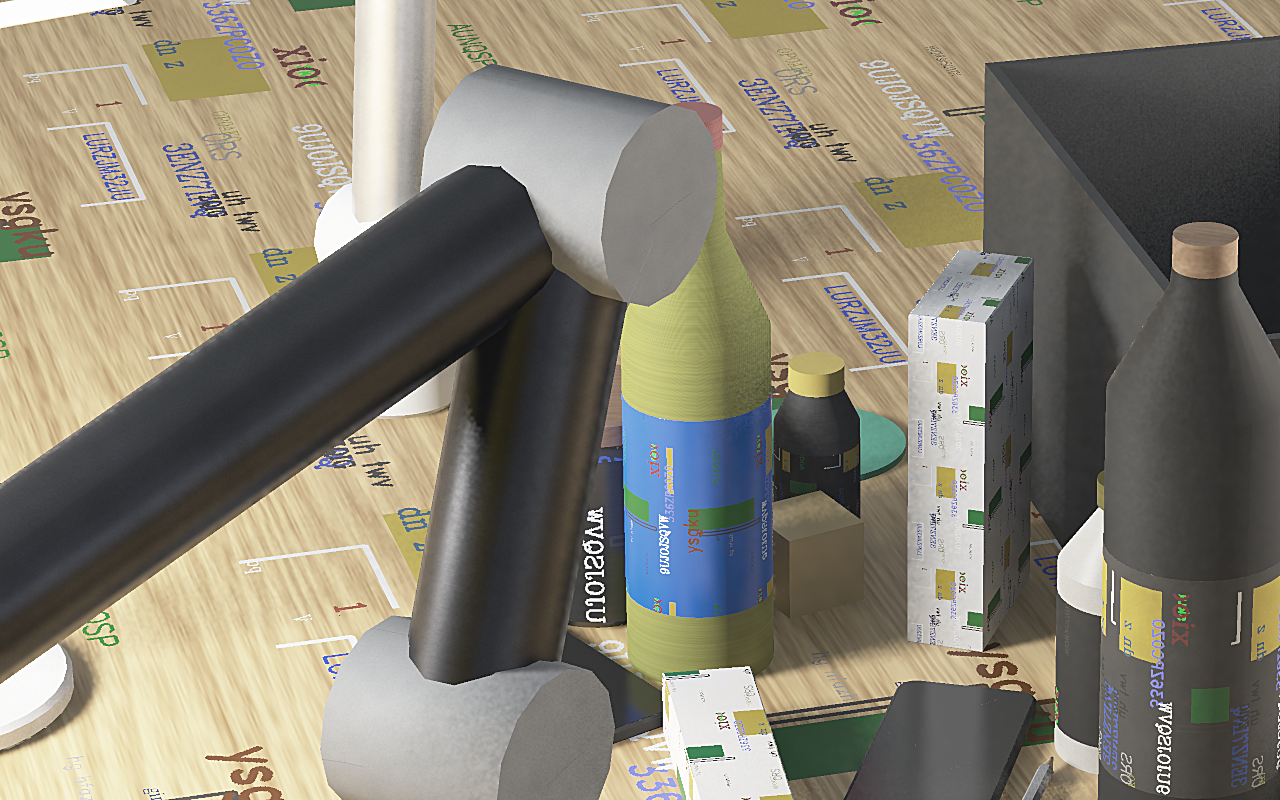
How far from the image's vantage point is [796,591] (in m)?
2.657

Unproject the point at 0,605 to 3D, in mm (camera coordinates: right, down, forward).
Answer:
(-262, 84, 2073)

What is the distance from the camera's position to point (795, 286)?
3.068 meters

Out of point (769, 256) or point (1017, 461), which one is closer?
point (1017, 461)

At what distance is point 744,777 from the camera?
2.434m

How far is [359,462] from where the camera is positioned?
9.350ft

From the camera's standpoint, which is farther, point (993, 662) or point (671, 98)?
point (671, 98)

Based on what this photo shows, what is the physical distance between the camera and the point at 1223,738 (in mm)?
2382

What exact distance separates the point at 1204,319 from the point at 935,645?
1.211ft

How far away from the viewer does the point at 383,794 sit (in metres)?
2.215

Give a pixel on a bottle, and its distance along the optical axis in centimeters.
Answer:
(817, 433), 268.8 centimeters

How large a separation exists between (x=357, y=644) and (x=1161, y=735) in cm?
40.5

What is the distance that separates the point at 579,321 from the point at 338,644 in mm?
511

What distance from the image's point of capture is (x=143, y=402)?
2116 mm

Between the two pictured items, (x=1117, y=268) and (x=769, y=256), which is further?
(x=769, y=256)

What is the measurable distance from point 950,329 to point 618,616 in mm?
244

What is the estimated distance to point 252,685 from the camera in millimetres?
2604

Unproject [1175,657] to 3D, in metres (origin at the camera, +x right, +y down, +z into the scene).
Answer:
(0.251, 0.120, 2.365)
